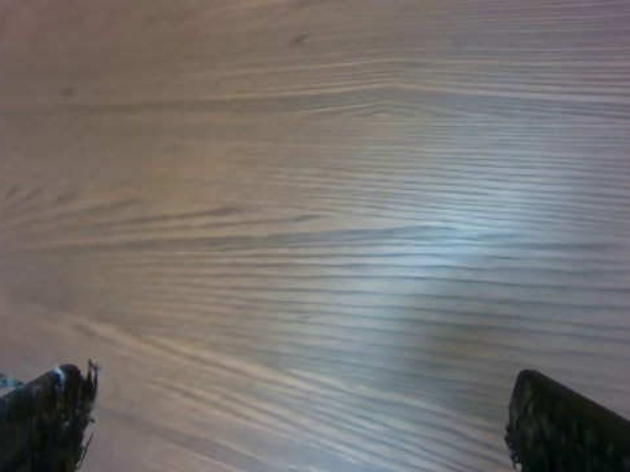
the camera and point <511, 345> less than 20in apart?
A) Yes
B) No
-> A) Yes
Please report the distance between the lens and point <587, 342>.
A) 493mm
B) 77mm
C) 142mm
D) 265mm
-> D) 265mm
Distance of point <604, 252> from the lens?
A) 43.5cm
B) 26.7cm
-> B) 26.7cm
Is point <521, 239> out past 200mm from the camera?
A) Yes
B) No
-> A) Yes
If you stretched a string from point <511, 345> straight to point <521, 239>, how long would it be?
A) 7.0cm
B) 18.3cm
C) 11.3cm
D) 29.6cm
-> A) 7.0cm
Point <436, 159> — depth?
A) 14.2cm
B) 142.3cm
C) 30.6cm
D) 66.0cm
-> C) 30.6cm
